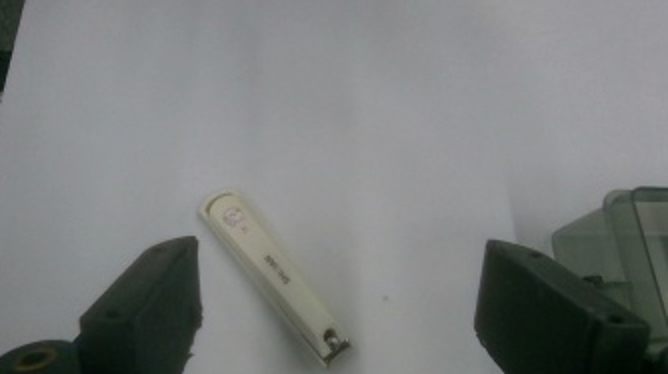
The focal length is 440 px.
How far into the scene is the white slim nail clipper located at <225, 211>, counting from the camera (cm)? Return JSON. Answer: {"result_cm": 15.6}
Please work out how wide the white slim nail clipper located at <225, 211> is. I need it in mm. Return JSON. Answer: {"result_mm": 13}
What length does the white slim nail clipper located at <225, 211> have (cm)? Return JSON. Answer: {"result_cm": 7.0}
